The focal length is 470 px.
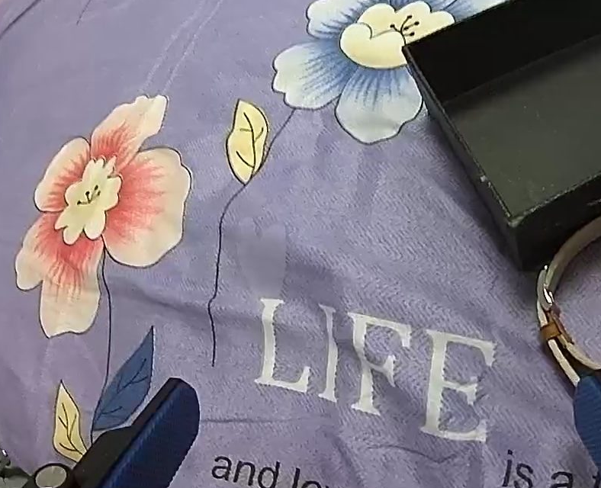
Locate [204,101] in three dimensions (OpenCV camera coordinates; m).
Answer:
(-0.062, -0.088, 0.278)

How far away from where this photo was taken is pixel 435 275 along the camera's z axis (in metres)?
0.170

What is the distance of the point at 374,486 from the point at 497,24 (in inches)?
7.47

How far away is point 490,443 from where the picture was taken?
5.41 inches

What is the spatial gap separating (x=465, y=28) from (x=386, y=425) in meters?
0.158

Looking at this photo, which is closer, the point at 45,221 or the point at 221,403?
the point at 221,403

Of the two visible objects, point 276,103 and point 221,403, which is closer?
point 221,403

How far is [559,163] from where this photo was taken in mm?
165

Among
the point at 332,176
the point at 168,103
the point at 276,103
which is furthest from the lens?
the point at 168,103

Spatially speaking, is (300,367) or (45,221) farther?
(45,221)

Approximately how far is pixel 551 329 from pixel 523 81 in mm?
117

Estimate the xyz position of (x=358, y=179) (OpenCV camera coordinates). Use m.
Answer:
(0.026, -0.029, 0.205)

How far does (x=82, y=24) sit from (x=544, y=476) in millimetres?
535

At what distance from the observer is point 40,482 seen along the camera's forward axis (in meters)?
0.072

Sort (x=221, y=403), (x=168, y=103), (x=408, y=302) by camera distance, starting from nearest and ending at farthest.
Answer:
(x=408, y=302) → (x=221, y=403) → (x=168, y=103)

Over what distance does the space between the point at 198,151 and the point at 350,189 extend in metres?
0.100

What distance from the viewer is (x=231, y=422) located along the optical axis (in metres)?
0.185

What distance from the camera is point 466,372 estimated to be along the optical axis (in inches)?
5.94

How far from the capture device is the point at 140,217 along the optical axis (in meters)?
0.252

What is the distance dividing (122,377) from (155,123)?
0.519 ft

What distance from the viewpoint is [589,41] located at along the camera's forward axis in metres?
0.177

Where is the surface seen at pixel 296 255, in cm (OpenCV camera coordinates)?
(-0.2, 0.5, 19.8)

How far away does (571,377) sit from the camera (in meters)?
0.129
